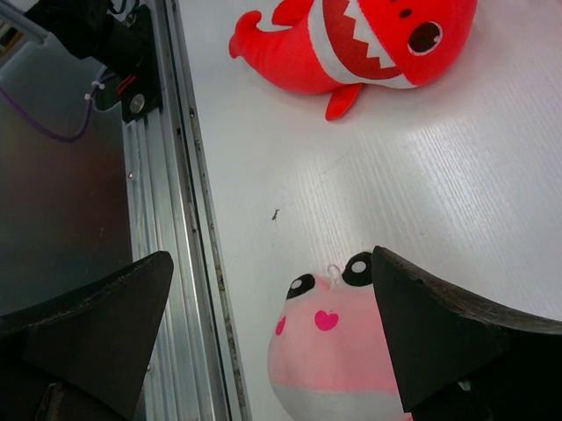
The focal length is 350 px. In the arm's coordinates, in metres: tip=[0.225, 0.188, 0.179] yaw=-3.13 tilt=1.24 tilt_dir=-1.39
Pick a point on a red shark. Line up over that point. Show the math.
Red shark: at (340, 46)
Where the gripper would land: (344, 283)
Gap right in the picture ≈ 0.016 m
Gap up in the picture ≈ 0.177 m
Picture right, in the arm's axes = (cos(yaw), sin(yaw)) = (cos(-3.13), sin(-3.13)) = (-1.000, -0.012)
Picture up, in the arm's axes = (-sin(yaw), cos(yaw)) = (0.012, -1.000)
Move = gap right × picture right + gap up × picture up = 0.016 × (-1.000, -0.012) + 0.177 × (0.012, -1.000) = (-0.014, -0.177) m
Target = tip + move = (0.225, 0.188) + (-0.014, -0.177) = (0.211, 0.011) m
Length of the move = √((-0.014)² + (-0.177)²) = 0.178 m
Lined up to begin with (within 0.02 m)? 0.178 ≥ 0.02, so no
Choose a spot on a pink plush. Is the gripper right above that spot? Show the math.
Pink plush: at (330, 366)
Where the gripper would land: (344, 283)
Gap right in the picture ≈ -0.006 m
Gap up in the picture ≈ -0.051 m
Picture right, in the arm's axes = (cos(yaw), sin(yaw)) = (cos(-3.13), sin(-3.13)) = (-1.000, -0.012)
Picture up, in the arm's axes = (-sin(yaw), cos(yaw)) = (0.012, -1.000)
Move = gap right × picture right + gap up × picture up = -0.006 × (-1.000, -0.012) + (-0.051) × (0.012, -1.000) = (0.005, 0.051) m
Target = tip + move = (0.225, 0.188) + (0.005, 0.051) = (0.230, 0.239) m
Length of the move = √(0.005² + 0.051²) = 0.051 m
Lined up (within 0.02 m)? 0.051 ≥ 0.02, so no
